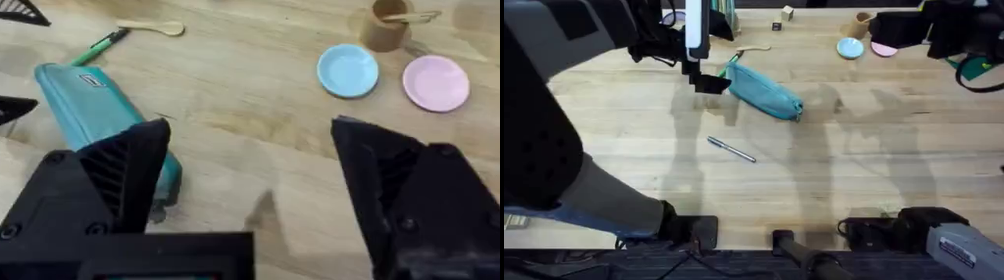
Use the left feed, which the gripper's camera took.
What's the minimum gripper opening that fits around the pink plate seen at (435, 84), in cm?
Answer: 8.0 centimeters.
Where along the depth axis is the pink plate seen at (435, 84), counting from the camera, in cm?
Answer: 45.9 centimeters.
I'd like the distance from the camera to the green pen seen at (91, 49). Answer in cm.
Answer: 54.0 centimeters.
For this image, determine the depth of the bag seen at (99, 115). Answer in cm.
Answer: 41.5 centimeters.
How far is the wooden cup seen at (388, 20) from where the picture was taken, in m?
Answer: 0.457 meters.
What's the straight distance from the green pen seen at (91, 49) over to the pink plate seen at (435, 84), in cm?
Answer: 48.6 centimeters.
